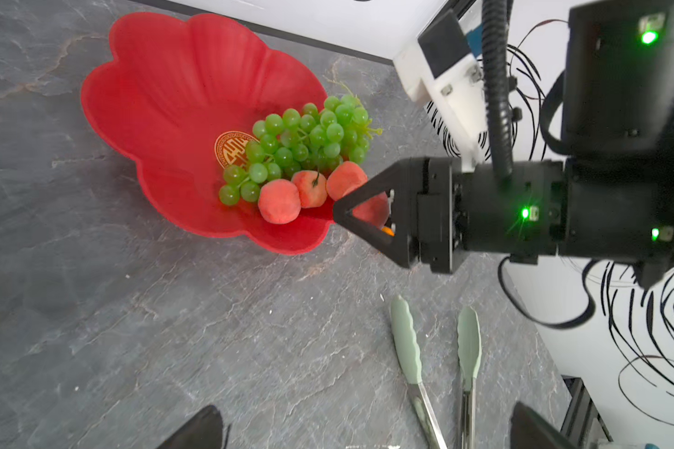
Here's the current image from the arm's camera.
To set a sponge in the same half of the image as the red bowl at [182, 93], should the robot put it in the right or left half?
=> left
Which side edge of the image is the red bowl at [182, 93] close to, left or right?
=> left
